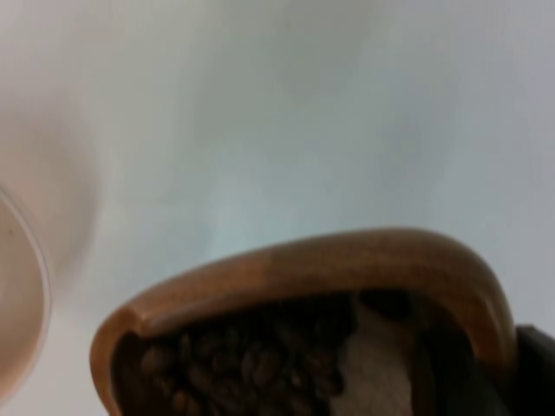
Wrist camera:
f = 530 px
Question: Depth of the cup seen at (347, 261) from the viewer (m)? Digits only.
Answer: 0.104

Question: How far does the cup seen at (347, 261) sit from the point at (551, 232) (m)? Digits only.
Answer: 0.281

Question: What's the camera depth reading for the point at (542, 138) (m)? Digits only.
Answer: 0.330

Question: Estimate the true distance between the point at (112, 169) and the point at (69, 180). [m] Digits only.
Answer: 0.027

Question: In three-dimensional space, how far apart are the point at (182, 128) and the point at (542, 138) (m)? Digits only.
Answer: 0.222

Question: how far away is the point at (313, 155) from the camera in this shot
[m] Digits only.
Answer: 0.329

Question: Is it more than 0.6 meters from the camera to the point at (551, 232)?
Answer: no

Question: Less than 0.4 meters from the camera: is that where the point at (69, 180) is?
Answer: yes

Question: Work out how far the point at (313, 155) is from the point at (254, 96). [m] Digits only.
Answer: 0.051

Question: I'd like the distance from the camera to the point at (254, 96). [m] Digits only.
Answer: 0.324

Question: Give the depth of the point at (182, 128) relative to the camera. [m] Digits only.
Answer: 0.326

